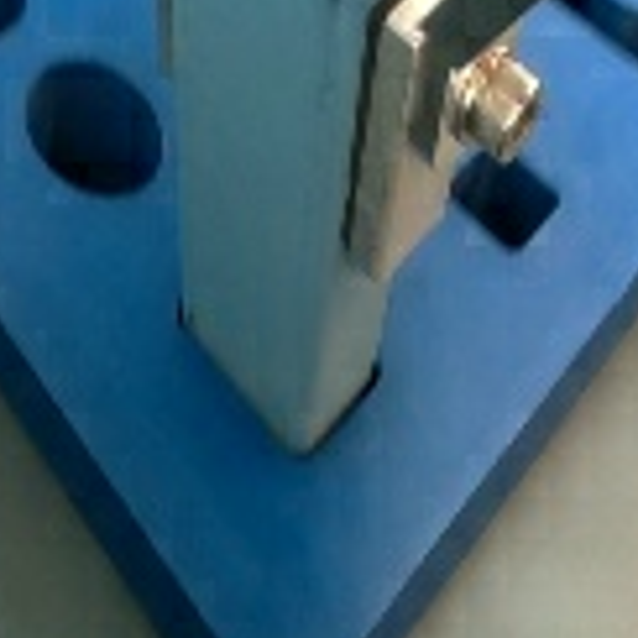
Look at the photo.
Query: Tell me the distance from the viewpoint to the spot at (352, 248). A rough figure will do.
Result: 14 cm
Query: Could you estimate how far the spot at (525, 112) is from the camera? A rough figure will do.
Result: 11 cm
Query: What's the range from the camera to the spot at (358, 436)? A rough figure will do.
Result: 18 cm
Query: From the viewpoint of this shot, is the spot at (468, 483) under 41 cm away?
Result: Yes
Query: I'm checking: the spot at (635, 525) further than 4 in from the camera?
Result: Yes
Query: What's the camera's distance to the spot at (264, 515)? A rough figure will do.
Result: 17 cm
